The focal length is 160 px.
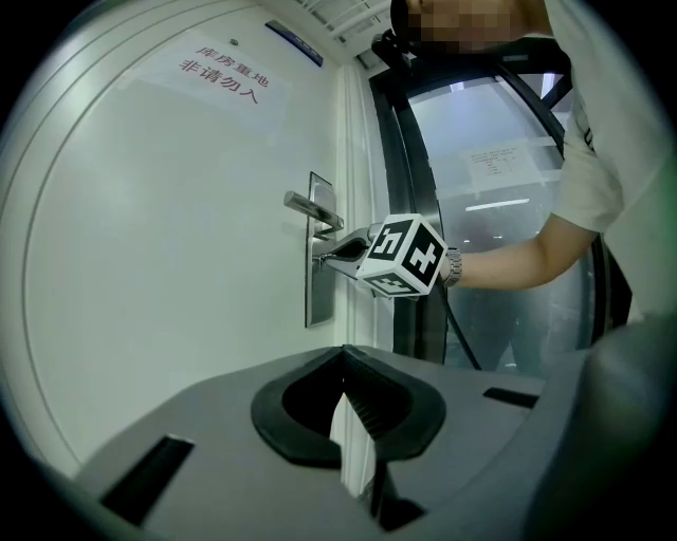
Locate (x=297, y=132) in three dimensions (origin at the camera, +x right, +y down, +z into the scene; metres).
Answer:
(-0.093, -0.318, 0.296)

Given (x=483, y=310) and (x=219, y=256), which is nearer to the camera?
(x=219, y=256)

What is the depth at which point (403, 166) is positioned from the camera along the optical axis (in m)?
0.606

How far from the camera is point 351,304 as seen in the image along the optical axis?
14.09 inches

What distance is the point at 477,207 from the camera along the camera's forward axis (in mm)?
494

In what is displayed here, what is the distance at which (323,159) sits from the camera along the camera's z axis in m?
0.357

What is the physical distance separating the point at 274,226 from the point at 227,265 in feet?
0.332

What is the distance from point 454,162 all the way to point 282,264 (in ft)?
2.717

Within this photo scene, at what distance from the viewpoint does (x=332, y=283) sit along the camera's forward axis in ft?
1.141

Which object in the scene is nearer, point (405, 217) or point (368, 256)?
point (405, 217)

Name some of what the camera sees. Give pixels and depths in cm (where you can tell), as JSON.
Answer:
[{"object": "notice", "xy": [219, 75]}, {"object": "plate", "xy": [319, 284], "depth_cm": 32.1}]

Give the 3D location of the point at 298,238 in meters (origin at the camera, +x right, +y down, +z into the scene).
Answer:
(-0.075, -0.060, 0.295)

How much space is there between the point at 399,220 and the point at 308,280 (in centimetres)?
19.8

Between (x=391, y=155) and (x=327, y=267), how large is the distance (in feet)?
2.141

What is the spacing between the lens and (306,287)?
300 millimetres

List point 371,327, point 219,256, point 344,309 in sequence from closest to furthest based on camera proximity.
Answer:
1. point 219,256
2. point 344,309
3. point 371,327

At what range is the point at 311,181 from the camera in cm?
32.3

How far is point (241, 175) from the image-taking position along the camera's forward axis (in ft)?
0.687
